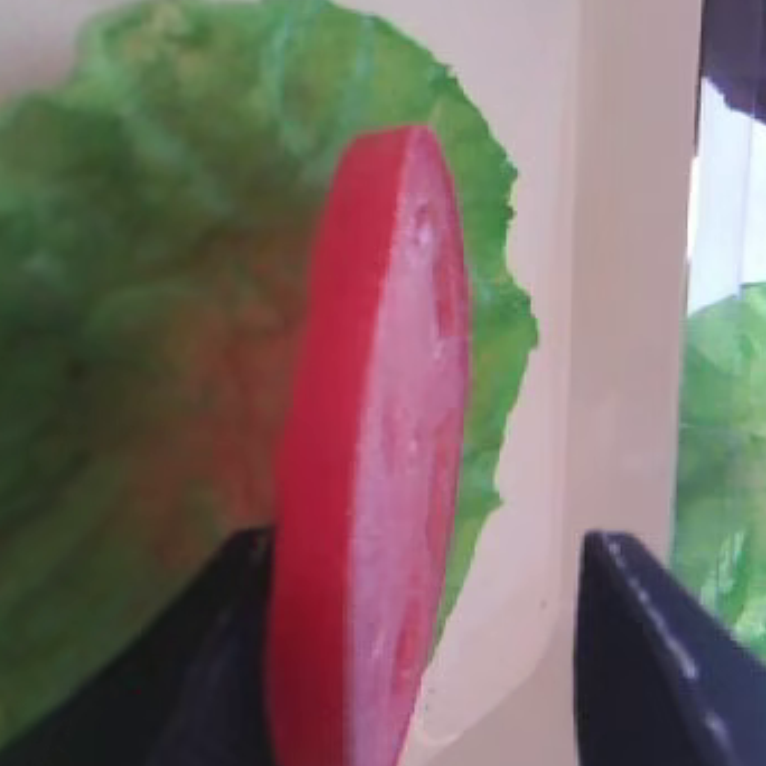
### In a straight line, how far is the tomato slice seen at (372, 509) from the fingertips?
2 cm

